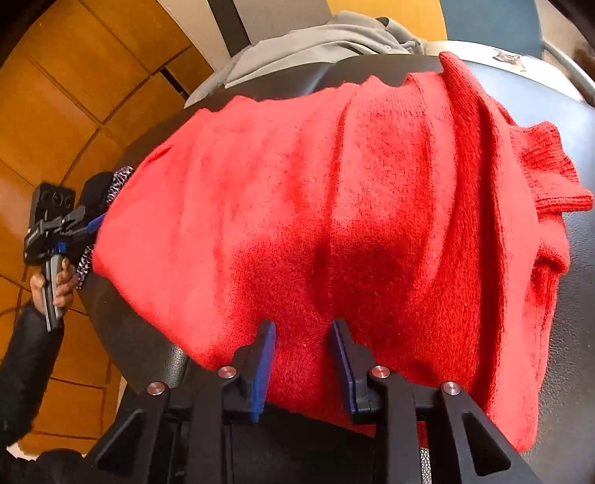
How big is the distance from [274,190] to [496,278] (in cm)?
12.8

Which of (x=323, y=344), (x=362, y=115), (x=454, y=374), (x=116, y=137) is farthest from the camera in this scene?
(x=116, y=137)

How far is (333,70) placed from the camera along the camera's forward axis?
28.9 centimetres

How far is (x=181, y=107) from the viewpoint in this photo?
99.7 cm

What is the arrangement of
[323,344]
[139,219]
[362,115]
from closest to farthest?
[323,344]
[362,115]
[139,219]

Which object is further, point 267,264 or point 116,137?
point 116,137

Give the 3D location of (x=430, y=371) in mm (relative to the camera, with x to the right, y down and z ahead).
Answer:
(59, 56, 82)

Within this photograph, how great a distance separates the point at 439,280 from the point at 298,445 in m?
0.118

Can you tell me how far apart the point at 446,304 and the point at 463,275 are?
0.016 meters

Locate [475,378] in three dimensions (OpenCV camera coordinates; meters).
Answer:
(0.077, 0.057, 0.069)

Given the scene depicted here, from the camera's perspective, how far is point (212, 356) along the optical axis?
11.5 centimetres

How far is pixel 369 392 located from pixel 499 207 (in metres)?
0.098

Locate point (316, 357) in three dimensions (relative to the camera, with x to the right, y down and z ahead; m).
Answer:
(0.009, 0.055, 0.104)

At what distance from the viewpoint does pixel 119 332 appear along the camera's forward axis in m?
0.212

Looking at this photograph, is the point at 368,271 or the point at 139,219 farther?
the point at 139,219

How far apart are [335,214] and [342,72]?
285 mm

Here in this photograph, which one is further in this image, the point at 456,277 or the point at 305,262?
the point at 305,262

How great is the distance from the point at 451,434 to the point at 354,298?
7.5 centimetres

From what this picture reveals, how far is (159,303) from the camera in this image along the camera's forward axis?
0.461 feet

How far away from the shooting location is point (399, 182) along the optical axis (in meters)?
0.110

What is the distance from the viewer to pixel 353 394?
0.064 metres

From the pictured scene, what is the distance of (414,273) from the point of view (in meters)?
0.096

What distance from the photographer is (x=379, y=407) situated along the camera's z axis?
0.188 feet
